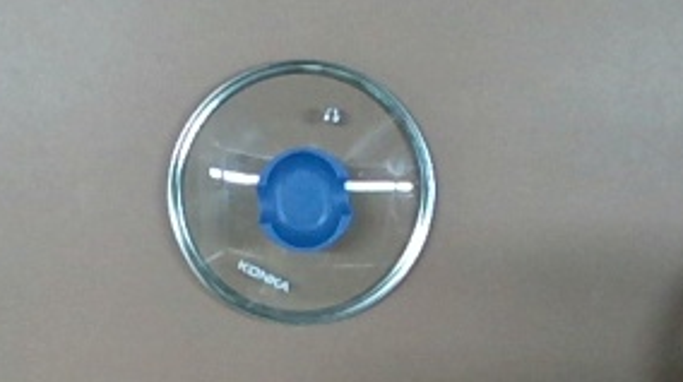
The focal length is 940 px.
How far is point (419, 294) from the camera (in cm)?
62.4
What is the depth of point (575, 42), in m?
0.60
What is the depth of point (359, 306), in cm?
62.2
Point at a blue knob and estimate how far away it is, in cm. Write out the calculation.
Pixel: (301, 188)
Opposite edges: (299, 150), (309, 250)
Size in pixels = sqrt((309 - 299)^2 + (250 - 150)^2) = 100 px
Real size: about 6.1 cm
Depth = focal length * real size / size in pixels = 940 * 6.1 / 100 = 57.3 cm
